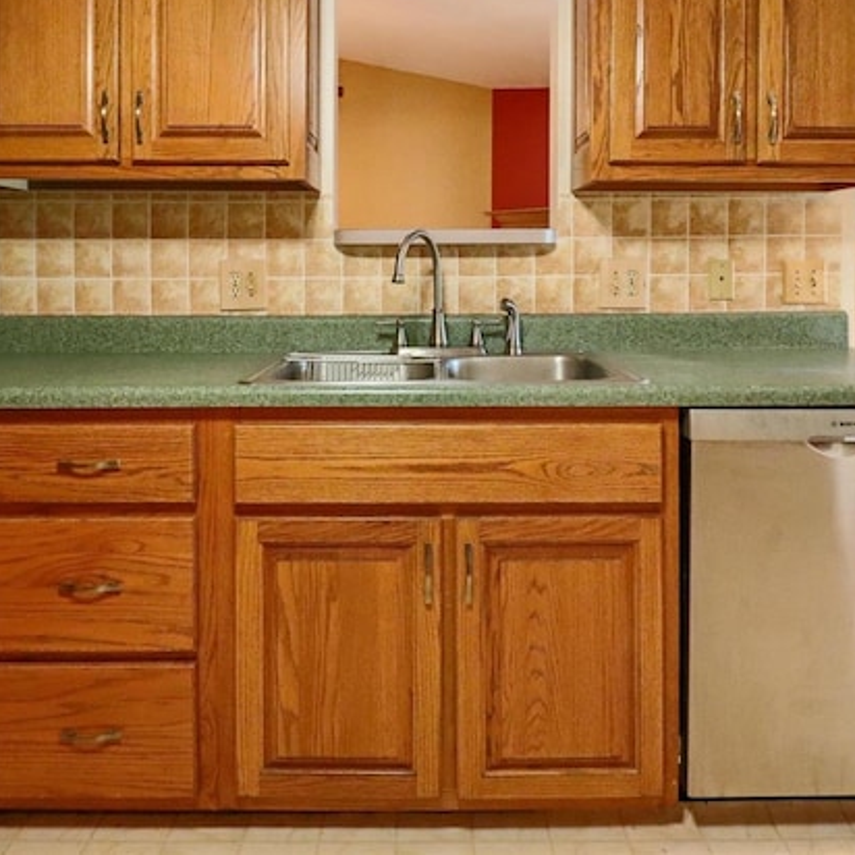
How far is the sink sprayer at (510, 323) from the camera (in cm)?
255.7
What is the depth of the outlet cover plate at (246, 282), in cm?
262.9
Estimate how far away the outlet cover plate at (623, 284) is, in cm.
264.8
